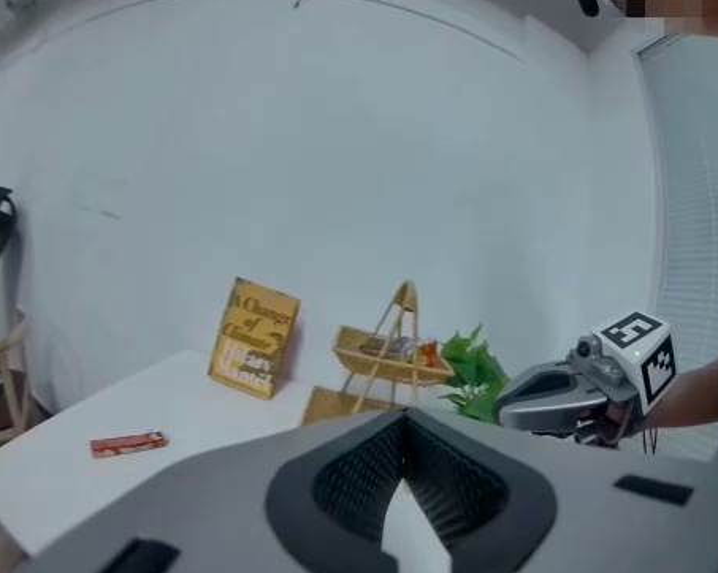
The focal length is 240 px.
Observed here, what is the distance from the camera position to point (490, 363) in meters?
0.44

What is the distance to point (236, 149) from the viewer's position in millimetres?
637

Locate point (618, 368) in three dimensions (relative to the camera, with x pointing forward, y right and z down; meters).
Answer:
(0.136, 0.237, 0.076)

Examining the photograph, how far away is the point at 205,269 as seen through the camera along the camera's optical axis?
0.64 meters

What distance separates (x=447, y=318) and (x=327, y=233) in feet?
1.34

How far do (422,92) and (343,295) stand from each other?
0.69 m

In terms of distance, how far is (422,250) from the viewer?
638mm

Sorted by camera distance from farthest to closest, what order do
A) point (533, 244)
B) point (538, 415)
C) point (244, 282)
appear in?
point (533, 244) → point (244, 282) → point (538, 415)

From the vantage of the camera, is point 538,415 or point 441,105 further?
point 441,105

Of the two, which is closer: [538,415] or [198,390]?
[538,415]

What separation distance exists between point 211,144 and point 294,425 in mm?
798

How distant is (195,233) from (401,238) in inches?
23.22

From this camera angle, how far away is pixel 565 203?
62.4cm

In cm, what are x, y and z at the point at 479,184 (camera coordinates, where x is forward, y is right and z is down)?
(63.3, 35.3, -31.5)

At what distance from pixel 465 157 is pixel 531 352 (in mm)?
659

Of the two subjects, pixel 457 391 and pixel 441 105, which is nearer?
pixel 457 391

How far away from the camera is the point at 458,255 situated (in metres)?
0.64

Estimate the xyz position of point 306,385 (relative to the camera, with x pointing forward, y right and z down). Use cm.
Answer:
(63.4, -14.9, 27.0)

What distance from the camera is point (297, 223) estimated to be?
0.64 m

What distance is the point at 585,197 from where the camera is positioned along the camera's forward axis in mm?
622

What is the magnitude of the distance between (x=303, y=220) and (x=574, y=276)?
895 mm

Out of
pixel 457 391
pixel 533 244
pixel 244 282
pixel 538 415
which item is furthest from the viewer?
pixel 533 244

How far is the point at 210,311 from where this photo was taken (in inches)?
25.19
